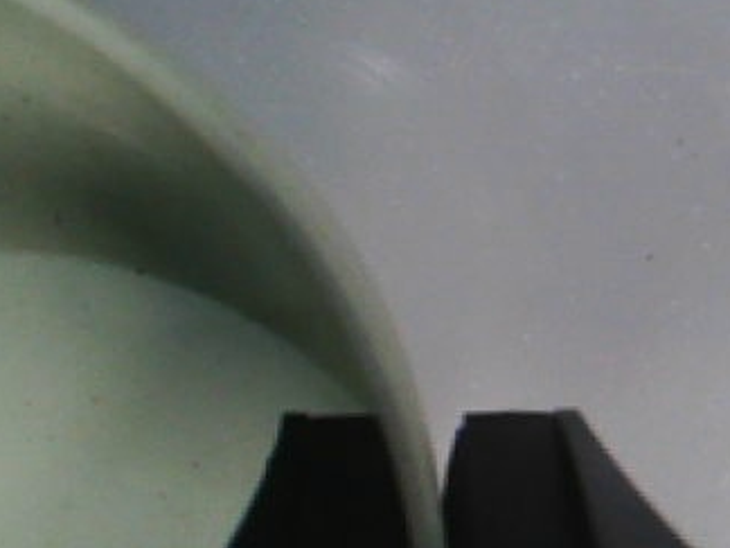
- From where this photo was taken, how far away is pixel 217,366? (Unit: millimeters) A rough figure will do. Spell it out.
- one hundred fifty-five millimetres
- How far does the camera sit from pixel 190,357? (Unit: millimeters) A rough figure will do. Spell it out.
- one hundred fifty-five millimetres
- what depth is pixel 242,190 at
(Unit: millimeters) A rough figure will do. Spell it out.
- one hundred sixty-two millimetres
